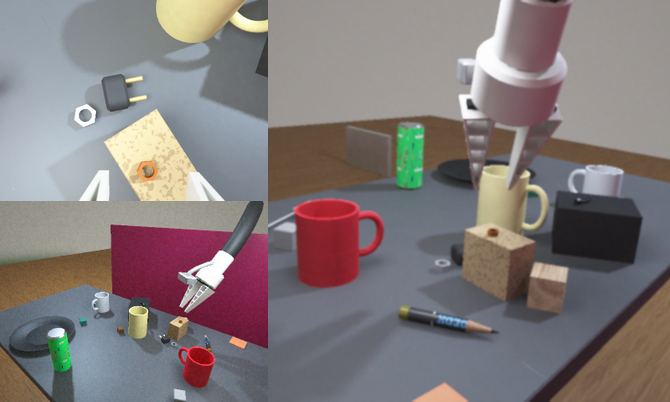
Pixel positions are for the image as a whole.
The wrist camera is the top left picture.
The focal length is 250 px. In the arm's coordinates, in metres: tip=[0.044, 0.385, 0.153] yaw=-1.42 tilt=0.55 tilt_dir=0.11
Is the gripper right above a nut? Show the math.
Nut: at (153, 174)
Where the gripper would land: (139, 170)
Error right in the image: about 0.010 m
Error up in the image: about -0.002 m
Image right, in the arm's axes = (cos(yaw), sin(yaw)) = (cos(-1.42), sin(-1.42)) = (0.150, -0.989)
Image up, in the arm's axes = (-sin(yaw), cos(yaw)) = (0.989, 0.150)
Move = error right * image right + error up * image up = 0.010 * (0.150, -0.989) + (-0.002) * (0.989, 0.150) = (0.000, -0.010) m
Target = tip + move = (0.044, 0.385) + (0.000, -0.010) = (0.044, 0.375) m
Distance to move = sqrt(0.000^2 + (-0.010)^2) = 0.010 m
Lined up (within 0.02 m)? 0.010 < 0.02, so yes
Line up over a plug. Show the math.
Plug: at (118, 92)
Where the gripper would land: (139, 170)
Error right in the image: about -0.016 m
Error up in the image: about 0.064 m
Image right, in the arm's axes = (cos(yaw), sin(yaw)) = (cos(-1.42), sin(-1.42)) = (0.150, -0.989)
Image up, in the arm's axes = (-sin(yaw), cos(yaw)) = (0.989, 0.150)
Move = error right * image right + error up * image up = -0.016 * (0.150, -0.989) + 0.064 * (0.989, 0.150) = (0.061, 0.025) m
Target = tip + move = (0.044, 0.385) + (0.061, 0.025) = (0.105, 0.410) m
Distance to move = sqrt(0.061^2 + 0.025^2) = 0.066 m
Already lined up (within 0.02 m)? 0.066 >= 0.02, so no
